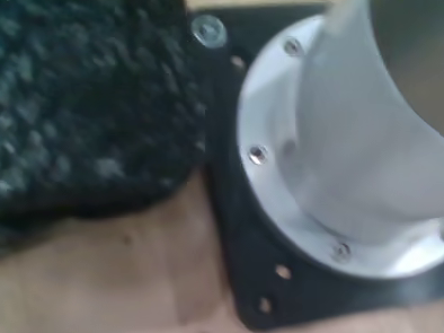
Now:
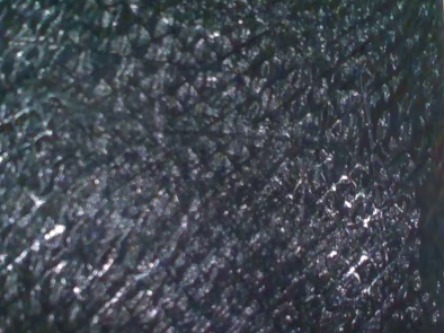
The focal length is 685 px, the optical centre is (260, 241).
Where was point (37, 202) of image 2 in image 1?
out of view
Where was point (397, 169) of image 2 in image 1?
out of view
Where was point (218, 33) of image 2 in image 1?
out of view
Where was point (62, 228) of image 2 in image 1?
out of view
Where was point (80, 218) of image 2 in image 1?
out of view
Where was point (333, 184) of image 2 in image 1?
out of view
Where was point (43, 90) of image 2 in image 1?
out of view
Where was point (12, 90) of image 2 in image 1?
out of view
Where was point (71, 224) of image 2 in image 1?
out of view
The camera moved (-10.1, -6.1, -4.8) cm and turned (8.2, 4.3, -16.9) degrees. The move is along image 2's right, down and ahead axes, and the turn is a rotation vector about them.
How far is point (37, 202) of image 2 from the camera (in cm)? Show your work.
Same point in image 1: out of view, so can't triangulate
Depth ≈ 20.5 cm
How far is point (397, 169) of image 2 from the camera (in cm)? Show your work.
Same point in image 1: out of view, so can't triangulate
Depth ≈ 26.8 cm
